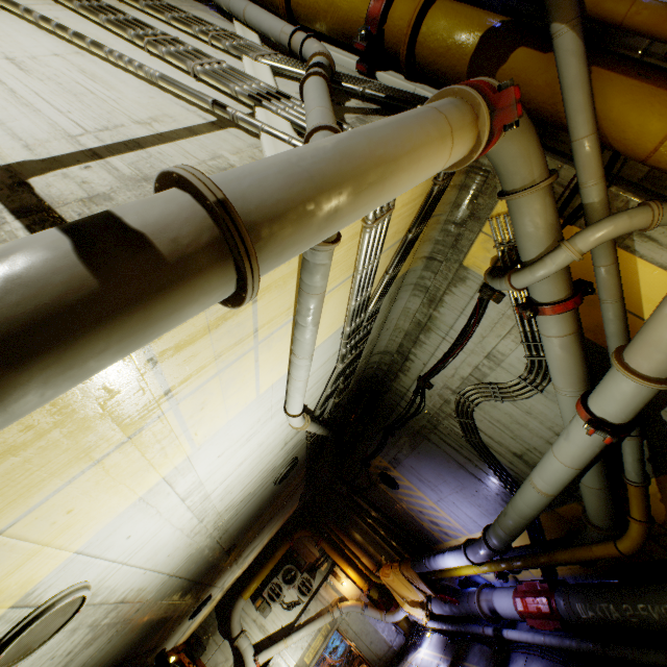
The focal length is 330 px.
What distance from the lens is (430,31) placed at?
4.01 meters

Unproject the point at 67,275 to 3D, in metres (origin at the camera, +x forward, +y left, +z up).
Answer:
(1.01, 0.80, 0.17)

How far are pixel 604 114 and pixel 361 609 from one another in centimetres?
1838

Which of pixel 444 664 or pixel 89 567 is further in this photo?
pixel 444 664

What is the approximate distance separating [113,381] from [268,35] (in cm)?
499

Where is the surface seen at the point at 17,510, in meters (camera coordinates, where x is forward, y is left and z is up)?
(2.04, 1.93, -1.08)

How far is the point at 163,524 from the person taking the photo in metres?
4.06

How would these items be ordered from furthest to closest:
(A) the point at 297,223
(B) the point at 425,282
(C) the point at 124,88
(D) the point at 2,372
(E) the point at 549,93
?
(B) the point at 425,282 → (E) the point at 549,93 → (C) the point at 124,88 → (A) the point at 297,223 → (D) the point at 2,372

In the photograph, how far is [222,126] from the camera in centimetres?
303

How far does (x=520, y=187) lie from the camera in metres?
3.86

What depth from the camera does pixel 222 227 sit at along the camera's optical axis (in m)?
1.29

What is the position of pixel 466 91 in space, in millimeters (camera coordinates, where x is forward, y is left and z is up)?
(2670, -1064, 1940)

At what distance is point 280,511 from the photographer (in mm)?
12672

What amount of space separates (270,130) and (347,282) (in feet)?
5.89

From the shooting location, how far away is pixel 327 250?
2576mm

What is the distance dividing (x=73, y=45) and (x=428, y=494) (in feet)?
41.2

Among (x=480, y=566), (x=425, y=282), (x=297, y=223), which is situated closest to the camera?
(x=297, y=223)

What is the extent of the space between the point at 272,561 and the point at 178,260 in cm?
1793

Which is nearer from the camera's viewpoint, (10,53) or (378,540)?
(10,53)

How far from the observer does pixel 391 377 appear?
8.70 meters

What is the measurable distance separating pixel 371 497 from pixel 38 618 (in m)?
12.9

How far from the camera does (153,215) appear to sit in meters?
1.20

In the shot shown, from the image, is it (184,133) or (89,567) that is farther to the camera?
(89,567)
